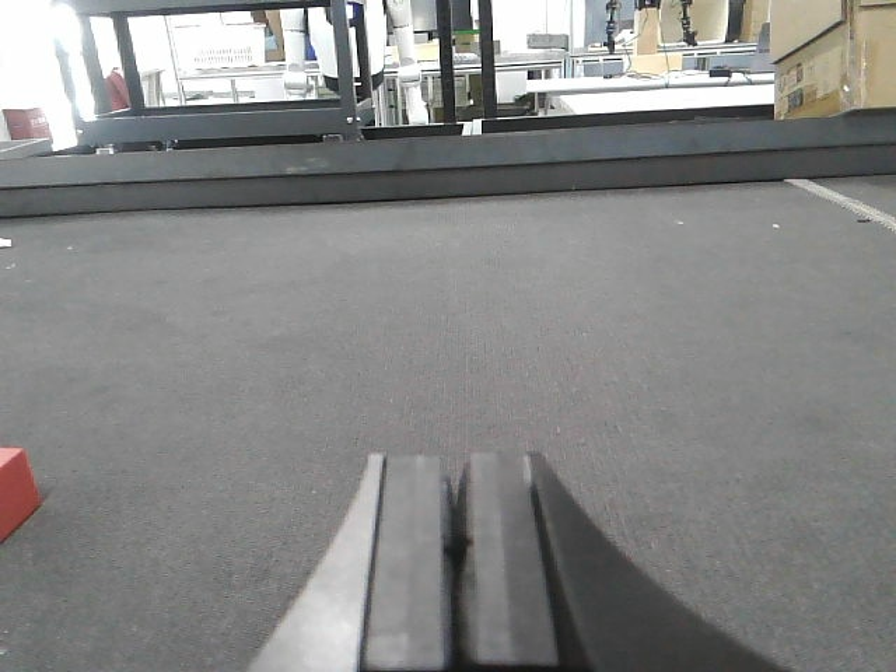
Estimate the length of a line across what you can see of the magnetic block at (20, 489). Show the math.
Actual size ≈ 3.8 cm
Edge pixels: (20, 525), (21, 448)
Apparent size = √((21 - 20)² + (525 - 448)²) = 77 px
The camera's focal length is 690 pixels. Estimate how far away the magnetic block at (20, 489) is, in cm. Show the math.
Distance = focal length × actual size / apparent size = 690 × 3.8 / 77 = 34.1 cm
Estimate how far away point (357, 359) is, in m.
0.498
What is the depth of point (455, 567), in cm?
8.8
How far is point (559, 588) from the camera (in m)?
0.079
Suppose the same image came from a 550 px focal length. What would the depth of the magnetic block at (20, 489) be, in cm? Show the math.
Distance = focal length × actual size / apparent size = 550 × 3.8 / 77 = 27.1 cm
